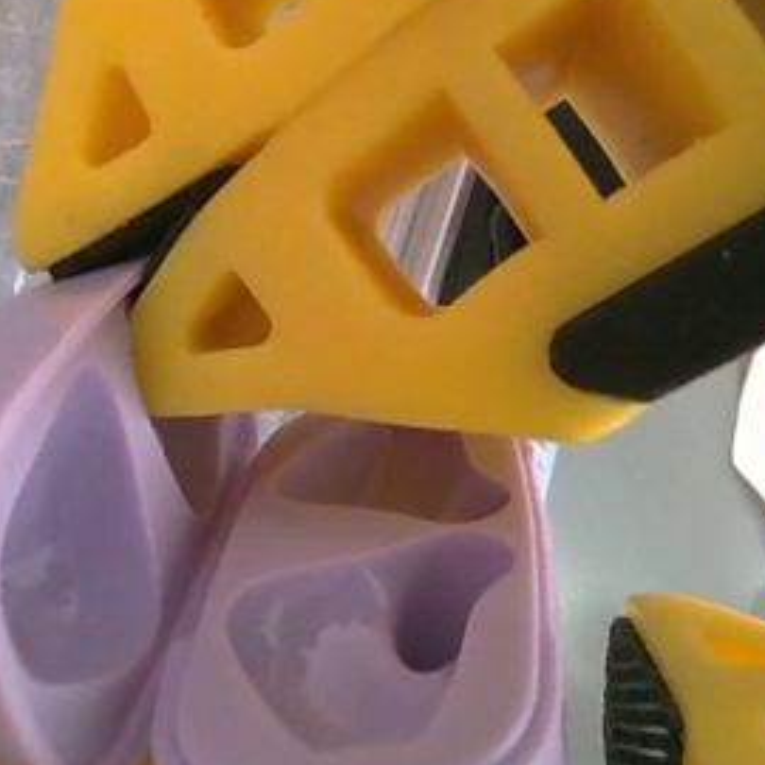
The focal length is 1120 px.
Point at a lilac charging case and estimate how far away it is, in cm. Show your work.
Position in the image: (358, 726)
Edges: (168, 664), (559, 664)
Size in pixels = 559 - 168 = 391 px
Actual size ≈ 2.0 cm
Distance from the camera = focal length * actual size / size in pixels = 1120 * 2.0 / 391 = 5.7 cm
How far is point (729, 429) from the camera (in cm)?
75.3
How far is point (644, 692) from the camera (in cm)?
7.6
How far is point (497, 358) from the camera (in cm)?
6.1
